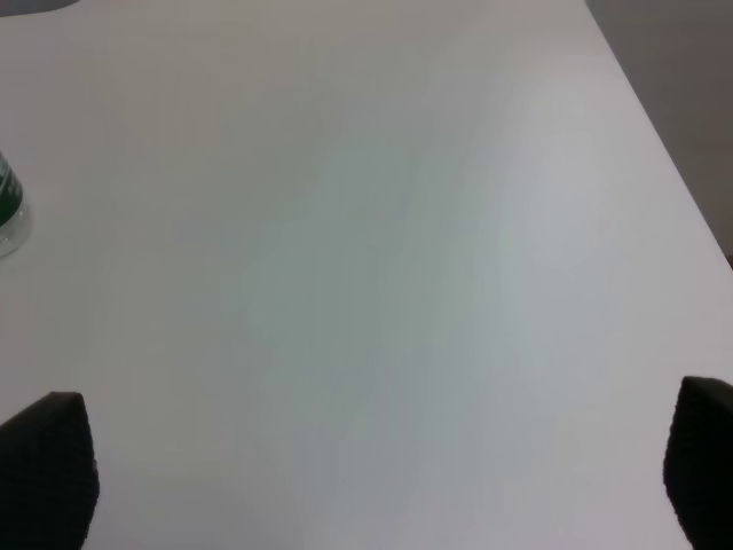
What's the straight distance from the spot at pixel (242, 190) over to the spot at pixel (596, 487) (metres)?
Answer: 0.267 metres
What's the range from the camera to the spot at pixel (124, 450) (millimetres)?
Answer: 333 millimetres
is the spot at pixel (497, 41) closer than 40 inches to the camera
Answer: yep
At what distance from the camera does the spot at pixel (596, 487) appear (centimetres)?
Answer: 32.2 centimetres
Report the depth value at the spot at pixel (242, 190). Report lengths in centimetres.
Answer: 44.0 centimetres
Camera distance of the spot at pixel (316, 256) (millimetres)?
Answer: 407 millimetres
